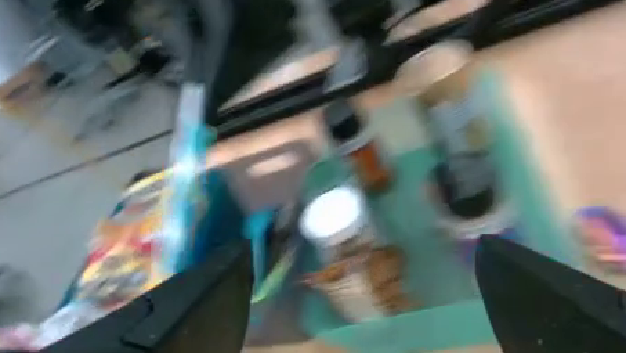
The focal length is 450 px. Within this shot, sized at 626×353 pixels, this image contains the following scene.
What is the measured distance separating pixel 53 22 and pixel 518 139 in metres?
4.234

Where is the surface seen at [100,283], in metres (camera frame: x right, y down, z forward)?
(-0.220, 0.110, 0.465)

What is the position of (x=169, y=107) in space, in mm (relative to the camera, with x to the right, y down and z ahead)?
(-1133, -547, 3541)

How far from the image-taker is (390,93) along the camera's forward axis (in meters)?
0.598

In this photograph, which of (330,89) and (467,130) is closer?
(467,130)

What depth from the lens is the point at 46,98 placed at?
209.39 inches

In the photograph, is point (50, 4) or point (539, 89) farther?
point (50, 4)

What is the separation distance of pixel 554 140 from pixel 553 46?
0.159m

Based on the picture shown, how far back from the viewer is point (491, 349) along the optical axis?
31.4cm

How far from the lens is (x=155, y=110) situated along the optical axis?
11.961ft

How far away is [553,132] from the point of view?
42.3 centimetres

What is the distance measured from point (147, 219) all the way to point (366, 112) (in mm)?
303

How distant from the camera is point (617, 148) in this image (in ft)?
1.235

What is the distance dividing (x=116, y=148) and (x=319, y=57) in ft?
10.089

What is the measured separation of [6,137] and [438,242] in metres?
6.001

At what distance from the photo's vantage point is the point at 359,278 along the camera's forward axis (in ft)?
0.937

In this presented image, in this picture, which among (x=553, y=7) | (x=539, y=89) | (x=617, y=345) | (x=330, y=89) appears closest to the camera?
(x=617, y=345)

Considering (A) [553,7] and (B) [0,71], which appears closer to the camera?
(A) [553,7]

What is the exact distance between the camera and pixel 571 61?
1.572 ft

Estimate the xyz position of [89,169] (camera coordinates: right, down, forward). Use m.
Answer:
(-1.719, -0.054, 3.449)

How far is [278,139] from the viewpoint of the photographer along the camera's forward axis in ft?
2.168

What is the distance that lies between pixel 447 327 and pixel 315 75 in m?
0.500

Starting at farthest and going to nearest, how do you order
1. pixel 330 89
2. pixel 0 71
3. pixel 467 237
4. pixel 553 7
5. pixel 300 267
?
1. pixel 0 71
2. pixel 330 89
3. pixel 553 7
4. pixel 300 267
5. pixel 467 237
